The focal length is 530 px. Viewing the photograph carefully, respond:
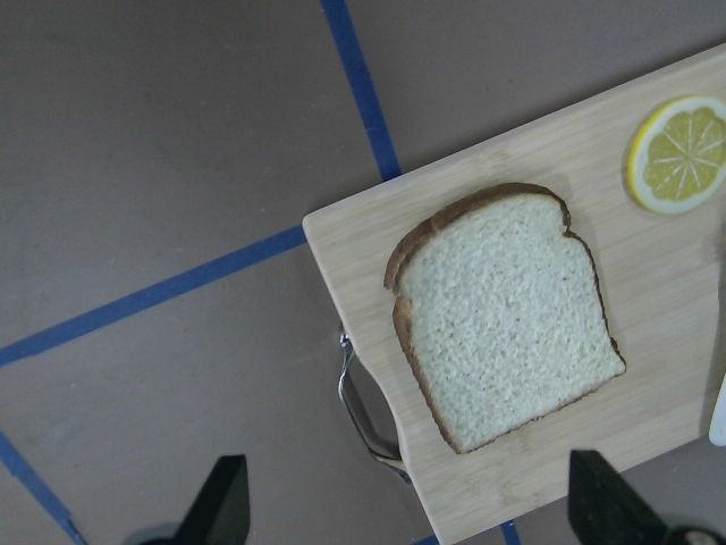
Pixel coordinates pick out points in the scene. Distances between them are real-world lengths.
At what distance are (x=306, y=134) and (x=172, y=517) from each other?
0.24m

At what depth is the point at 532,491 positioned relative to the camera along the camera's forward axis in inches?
13.22

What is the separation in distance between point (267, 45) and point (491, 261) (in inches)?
5.50

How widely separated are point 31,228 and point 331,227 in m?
0.13

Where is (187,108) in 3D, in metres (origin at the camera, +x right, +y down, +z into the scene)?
(-0.077, -0.071, 0.229)

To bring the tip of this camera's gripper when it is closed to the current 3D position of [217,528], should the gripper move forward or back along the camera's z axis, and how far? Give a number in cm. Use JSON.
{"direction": "back", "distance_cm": 4.5}

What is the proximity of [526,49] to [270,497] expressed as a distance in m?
0.28

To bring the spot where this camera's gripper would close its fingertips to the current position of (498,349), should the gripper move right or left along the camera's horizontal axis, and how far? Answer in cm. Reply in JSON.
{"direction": "right", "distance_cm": 5.7}

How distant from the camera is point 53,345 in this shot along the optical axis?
25.8cm

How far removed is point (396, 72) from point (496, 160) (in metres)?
0.06

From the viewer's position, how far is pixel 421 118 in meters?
0.25

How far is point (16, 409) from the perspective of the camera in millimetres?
267

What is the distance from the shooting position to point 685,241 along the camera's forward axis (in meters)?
0.28

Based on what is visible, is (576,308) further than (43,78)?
Yes

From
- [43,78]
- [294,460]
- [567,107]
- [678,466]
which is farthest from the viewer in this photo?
[678,466]

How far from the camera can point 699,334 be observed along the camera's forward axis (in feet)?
1.01

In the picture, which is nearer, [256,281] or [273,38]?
[273,38]

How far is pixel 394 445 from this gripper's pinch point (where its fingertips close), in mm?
166

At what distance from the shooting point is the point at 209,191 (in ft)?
0.80

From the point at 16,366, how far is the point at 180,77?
163 millimetres

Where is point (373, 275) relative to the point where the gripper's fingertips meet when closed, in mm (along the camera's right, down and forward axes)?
(-8, -56, 98)

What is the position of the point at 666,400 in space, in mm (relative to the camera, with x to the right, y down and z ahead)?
(186, 79, 325)

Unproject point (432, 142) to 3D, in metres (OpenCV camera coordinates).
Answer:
(0.032, -0.062, 0.254)

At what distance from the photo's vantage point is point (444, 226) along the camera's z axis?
24.0 cm

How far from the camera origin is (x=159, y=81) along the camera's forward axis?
223 millimetres

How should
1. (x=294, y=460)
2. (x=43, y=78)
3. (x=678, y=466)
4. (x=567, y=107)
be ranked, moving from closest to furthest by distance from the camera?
(x=43, y=78) → (x=567, y=107) → (x=294, y=460) → (x=678, y=466)

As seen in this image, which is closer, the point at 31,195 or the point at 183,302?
the point at 31,195
